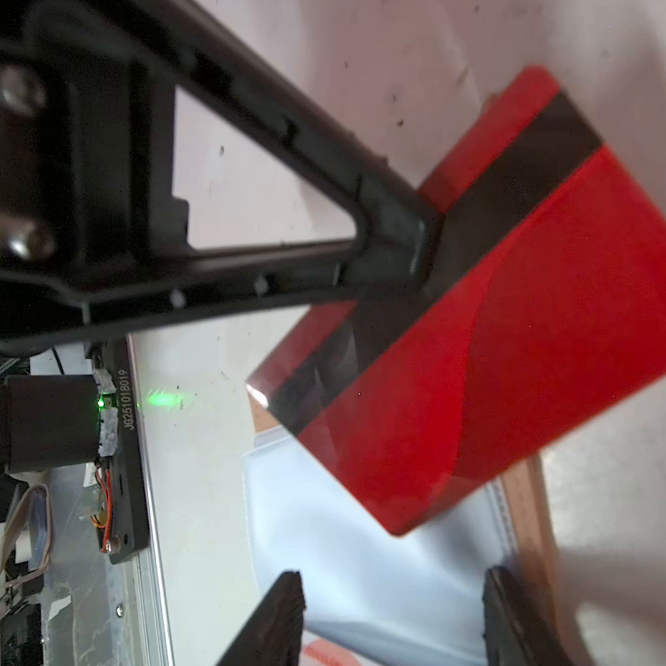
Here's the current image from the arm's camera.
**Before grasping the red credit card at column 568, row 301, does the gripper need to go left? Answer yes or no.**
no

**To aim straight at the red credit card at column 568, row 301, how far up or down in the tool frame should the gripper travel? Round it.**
up by 6 cm

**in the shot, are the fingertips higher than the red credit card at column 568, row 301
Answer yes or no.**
no

